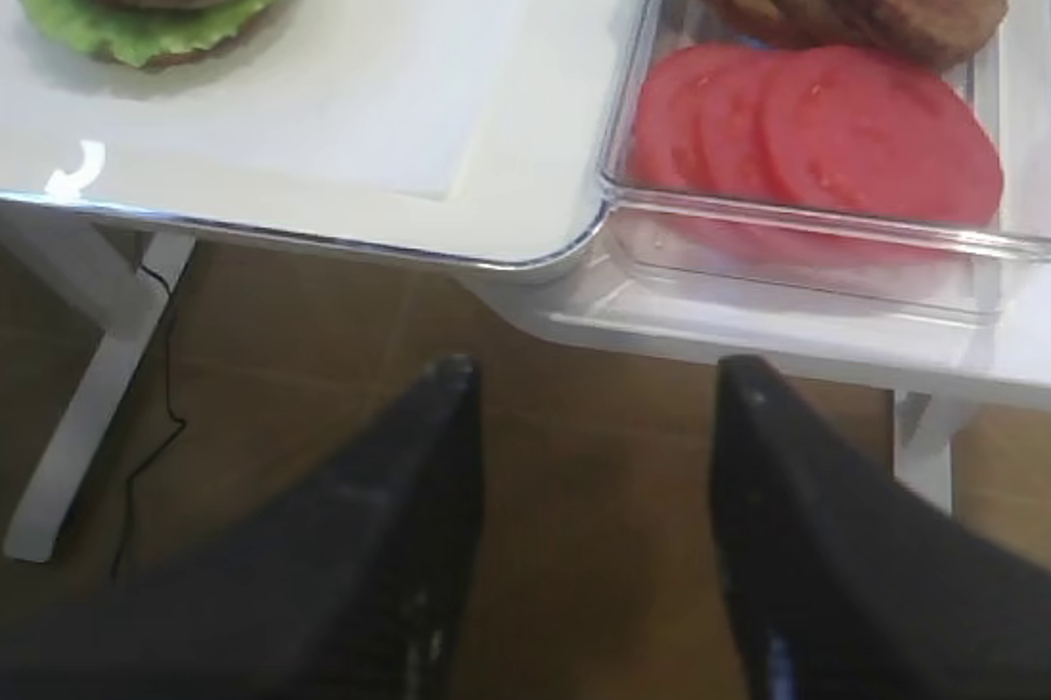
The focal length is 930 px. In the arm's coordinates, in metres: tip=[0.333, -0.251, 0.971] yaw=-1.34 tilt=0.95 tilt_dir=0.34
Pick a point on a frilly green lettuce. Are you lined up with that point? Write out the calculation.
Frilly green lettuce: at (133, 37)
Where the gripper would land if lowered straight down: (676, 627)
Error right in the image ≈ -0.197 m
Error up in the image ≈ 0.210 m
Image right, in the arm's axes = (cos(yaw), sin(yaw)) = (cos(-1.34), sin(-1.34)) = (0.229, -0.973)
Image up, in the arm's axes = (-sin(yaw), cos(yaw)) = (0.973, 0.229)
Move = error right × image right + error up × image up = -0.197 × (0.229, -0.973) + 0.210 × (0.973, 0.229) = (0.159, 0.240) m
Goal = tip + move = (0.333, -0.251) + (0.159, 0.240) = (0.492, -0.011) m
Distance to move = √(0.159² + 0.240²) = 0.288 m
Lined up (within 0.02 m)? 0.288 ≥ 0.02, so no
